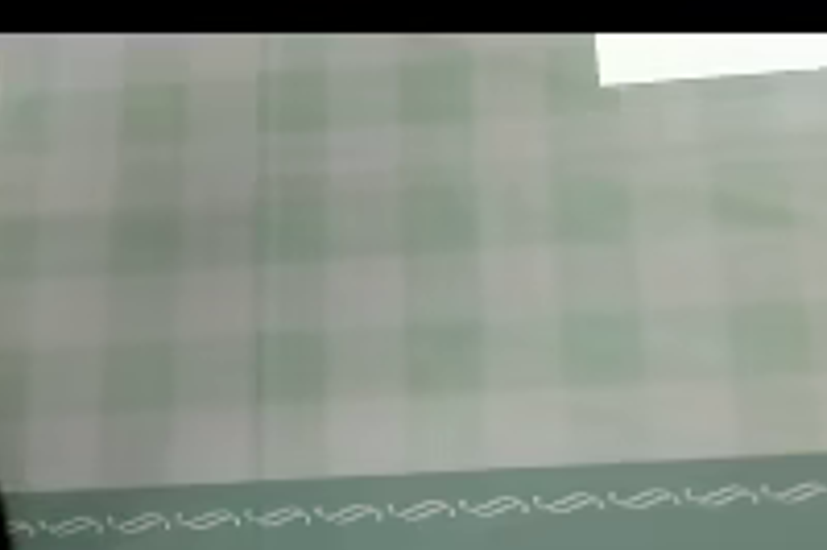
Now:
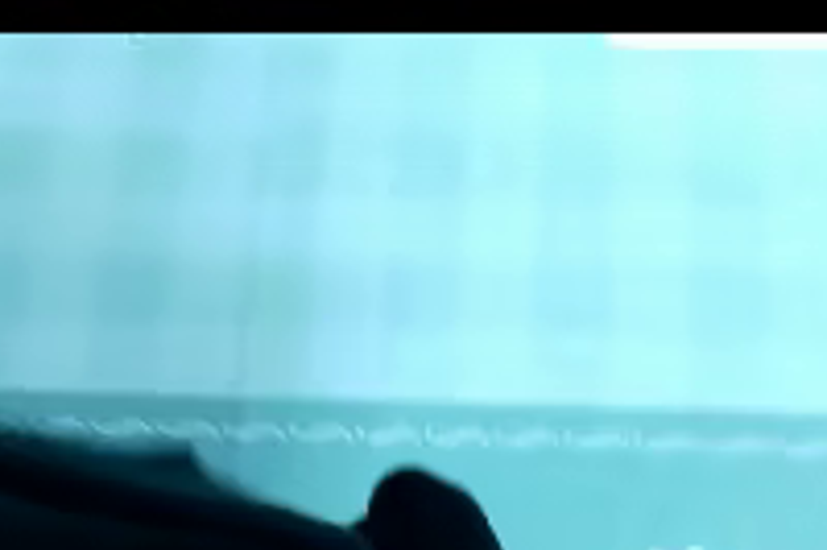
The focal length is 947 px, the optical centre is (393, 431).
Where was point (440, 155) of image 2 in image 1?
[453, 206]
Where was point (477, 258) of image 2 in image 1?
[502, 311]
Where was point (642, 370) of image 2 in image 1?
[693, 416]
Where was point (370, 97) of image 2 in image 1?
[374, 153]
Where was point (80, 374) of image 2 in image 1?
[87, 467]
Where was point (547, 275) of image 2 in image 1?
[579, 322]
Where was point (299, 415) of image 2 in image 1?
[323, 494]
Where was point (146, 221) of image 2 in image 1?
[149, 300]
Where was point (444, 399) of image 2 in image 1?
[478, 464]
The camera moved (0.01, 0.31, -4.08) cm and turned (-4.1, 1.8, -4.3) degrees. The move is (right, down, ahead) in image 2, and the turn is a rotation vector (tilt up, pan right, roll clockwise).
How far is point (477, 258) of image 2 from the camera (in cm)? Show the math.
Match in image 1: (502, 311)
Lens distortion: small
With the camera's turn undone = (502, 311) rotated by (4.1, -1.8, 4.3) degrees = (484, 249)
Disparity in y = 249 - 258 = -9 px, too small to triangulate
Depth ≈ 53.4 cm
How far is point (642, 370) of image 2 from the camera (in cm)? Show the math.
Match in image 1: (693, 416)
Lens distortion: small
With the camera's turn undone = (693, 416) rotated by (4.1, -1.8, 4.3) degrees = (664, 370)
Disparity in x = 664 - 642 = 22 px
Pixels from centre = 664 - 393 = 271 px
Depth = (focal length * move right - pixels from centre * move ahead) / disparity = (947 * 0.01 - 271 * (-4.08)) / 22 = (9.47 - (-1105.68)) / 22 = 1115.15 / 22 = 50.7 cm
